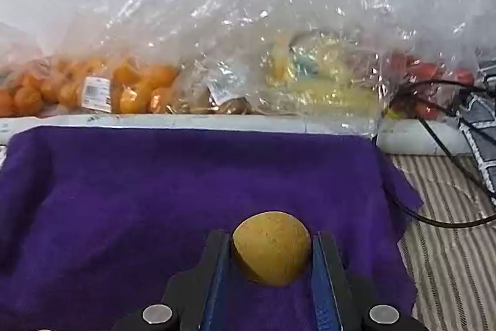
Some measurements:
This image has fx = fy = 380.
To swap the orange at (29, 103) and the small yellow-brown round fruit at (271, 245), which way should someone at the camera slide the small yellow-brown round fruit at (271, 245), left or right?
left
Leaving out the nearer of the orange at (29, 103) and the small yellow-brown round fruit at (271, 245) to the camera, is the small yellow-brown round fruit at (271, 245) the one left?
no
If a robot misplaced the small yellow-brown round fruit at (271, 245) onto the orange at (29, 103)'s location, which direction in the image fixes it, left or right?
right
